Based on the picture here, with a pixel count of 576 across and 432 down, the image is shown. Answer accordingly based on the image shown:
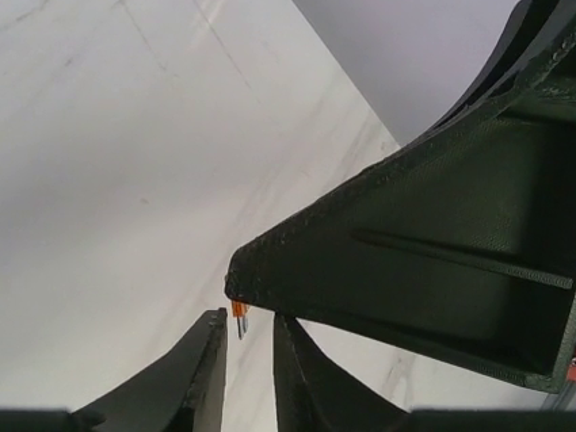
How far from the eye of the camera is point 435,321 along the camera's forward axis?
0.128 meters

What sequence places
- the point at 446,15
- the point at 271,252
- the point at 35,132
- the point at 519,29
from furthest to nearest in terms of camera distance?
the point at 446,15 > the point at 35,132 > the point at 519,29 > the point at 271,252

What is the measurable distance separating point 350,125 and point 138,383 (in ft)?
1.802

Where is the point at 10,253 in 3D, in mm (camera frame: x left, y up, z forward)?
(176, -24, 322)

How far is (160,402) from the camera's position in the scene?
8.4 cm

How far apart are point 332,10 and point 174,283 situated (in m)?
0.458

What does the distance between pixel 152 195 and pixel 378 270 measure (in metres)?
0.309

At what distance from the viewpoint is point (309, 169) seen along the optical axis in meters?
0.535

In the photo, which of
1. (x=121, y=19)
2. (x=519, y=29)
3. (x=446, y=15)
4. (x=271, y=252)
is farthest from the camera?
(x=446, y=15)

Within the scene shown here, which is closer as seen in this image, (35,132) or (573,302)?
(573,302)

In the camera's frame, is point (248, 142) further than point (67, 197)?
Yes

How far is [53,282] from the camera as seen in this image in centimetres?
32.8

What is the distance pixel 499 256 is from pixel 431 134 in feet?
0.106

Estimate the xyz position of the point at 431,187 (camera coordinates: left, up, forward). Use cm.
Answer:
(-3.3, 0.6, 12.7)

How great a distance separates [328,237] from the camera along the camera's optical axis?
0.430 feet

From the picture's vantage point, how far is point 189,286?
0.384 metres

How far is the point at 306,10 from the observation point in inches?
27.99

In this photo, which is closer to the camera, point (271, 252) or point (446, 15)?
point (271, 252)

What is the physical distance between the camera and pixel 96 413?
7.7 centimetres

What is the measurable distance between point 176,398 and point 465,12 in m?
0.603

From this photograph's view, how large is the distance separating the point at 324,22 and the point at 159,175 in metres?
0.378

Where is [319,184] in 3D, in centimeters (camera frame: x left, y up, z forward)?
(-3.0, 3.0, 53.0)

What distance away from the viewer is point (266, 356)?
0.388 m
